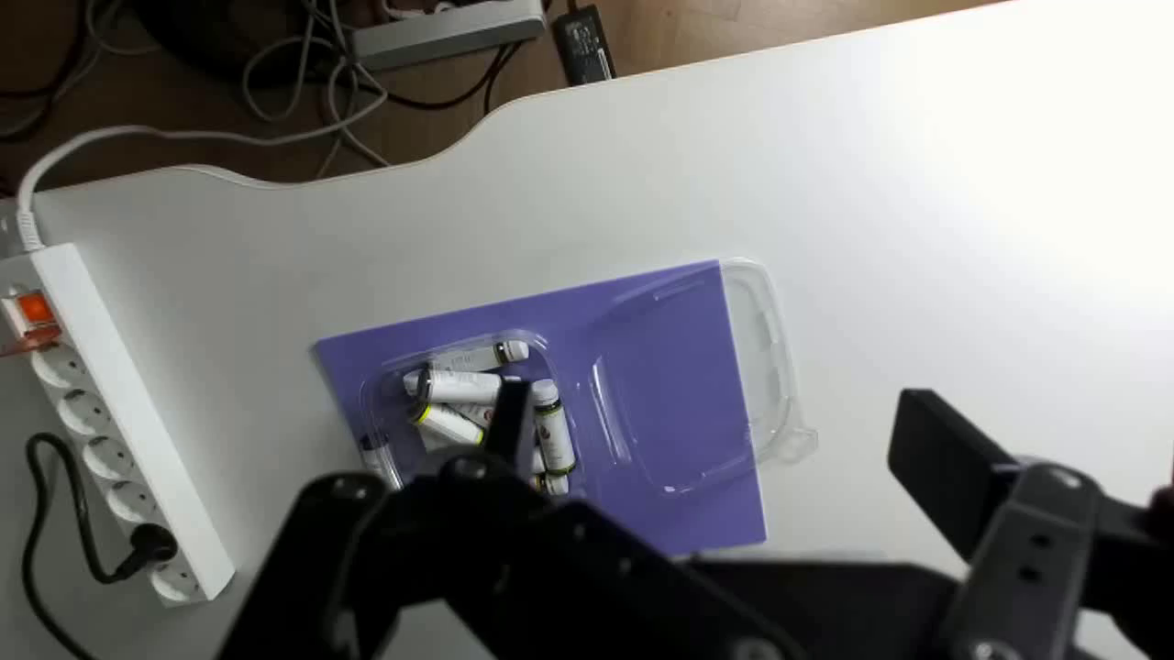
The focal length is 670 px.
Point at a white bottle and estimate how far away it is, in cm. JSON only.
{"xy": [482, 358], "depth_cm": 51.9}
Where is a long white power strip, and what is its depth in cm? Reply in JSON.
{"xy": [83, 368], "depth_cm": 52.9}
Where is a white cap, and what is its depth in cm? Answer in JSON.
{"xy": [548, 390], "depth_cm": 53.3}
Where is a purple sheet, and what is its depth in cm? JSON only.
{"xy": [637, 356], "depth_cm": 53.9}
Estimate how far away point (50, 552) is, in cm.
63.7
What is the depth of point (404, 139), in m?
1.519
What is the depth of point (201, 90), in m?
1.506
